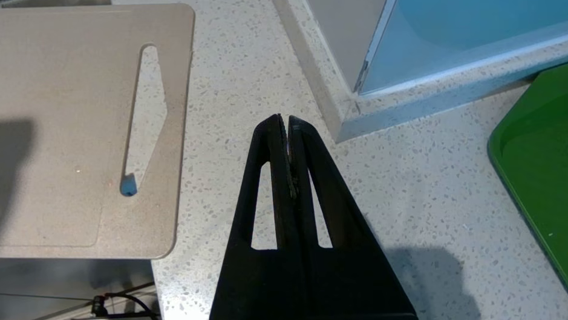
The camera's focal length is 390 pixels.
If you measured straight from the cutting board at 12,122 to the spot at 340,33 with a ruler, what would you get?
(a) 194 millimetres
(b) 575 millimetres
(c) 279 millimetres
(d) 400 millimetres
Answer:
(c)
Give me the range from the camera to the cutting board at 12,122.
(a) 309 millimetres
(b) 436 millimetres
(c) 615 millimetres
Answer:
(a)
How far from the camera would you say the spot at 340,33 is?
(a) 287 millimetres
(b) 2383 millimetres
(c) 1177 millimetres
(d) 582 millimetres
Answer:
(a)
